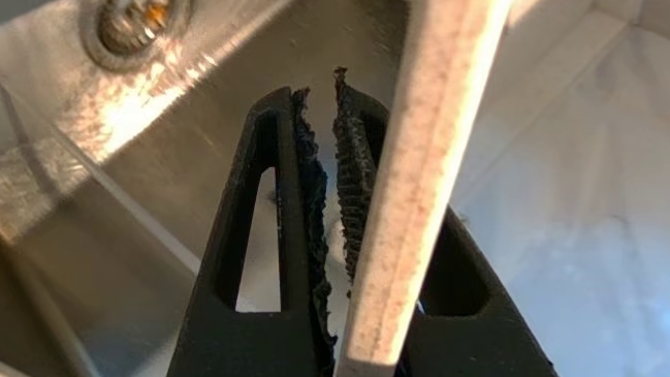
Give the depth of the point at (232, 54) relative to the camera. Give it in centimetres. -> 69.1 centimetres.
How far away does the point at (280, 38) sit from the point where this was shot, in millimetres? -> 697 millimetres.
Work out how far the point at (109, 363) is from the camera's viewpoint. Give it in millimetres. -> 557 millimetres.
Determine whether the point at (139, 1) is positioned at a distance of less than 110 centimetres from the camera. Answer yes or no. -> Yes.
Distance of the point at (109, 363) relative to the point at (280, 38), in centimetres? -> 36.3 centimetres.
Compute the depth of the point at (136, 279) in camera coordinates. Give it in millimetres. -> 590 millimetres.
